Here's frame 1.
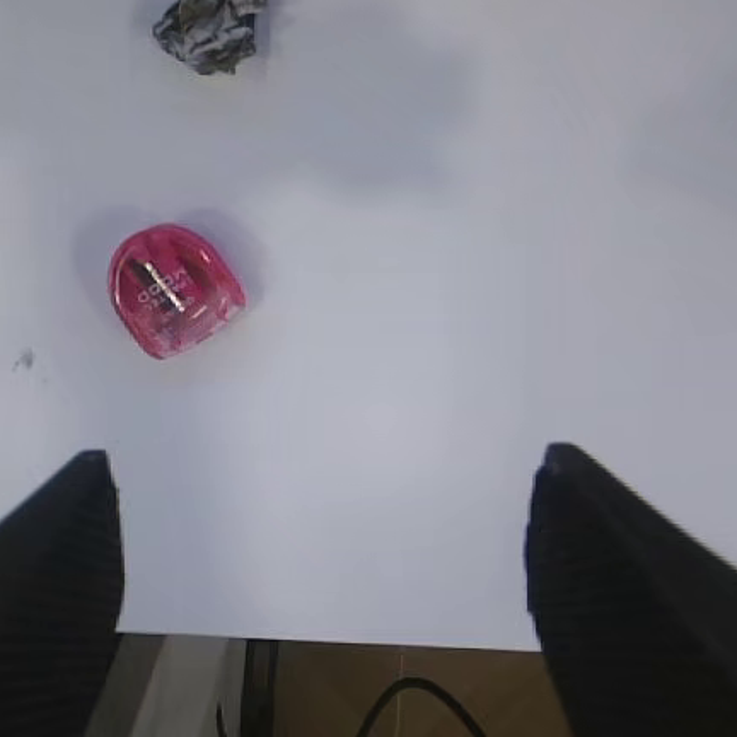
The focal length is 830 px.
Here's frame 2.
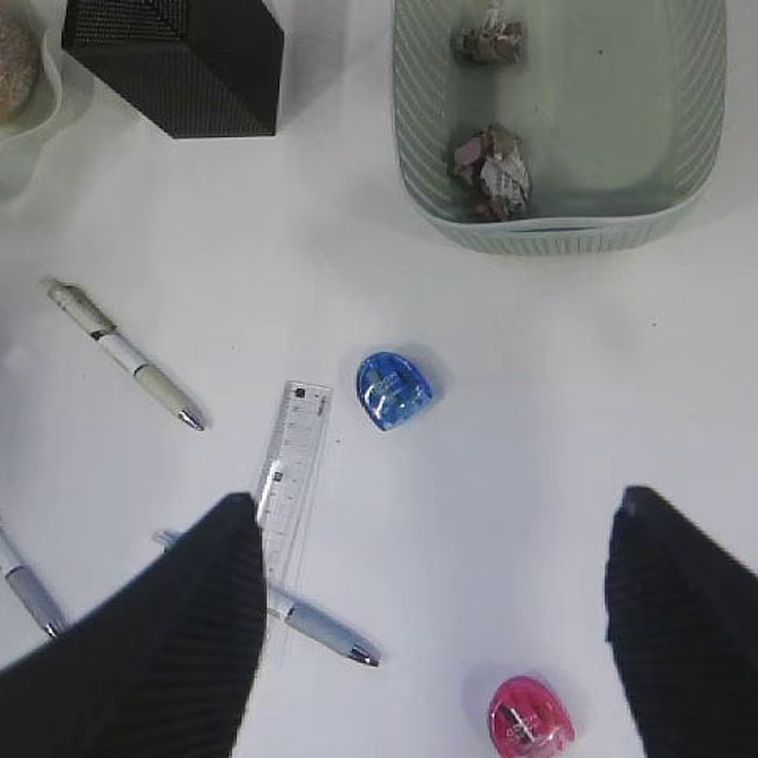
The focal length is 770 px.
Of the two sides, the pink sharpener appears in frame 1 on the left.
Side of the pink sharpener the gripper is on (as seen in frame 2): left
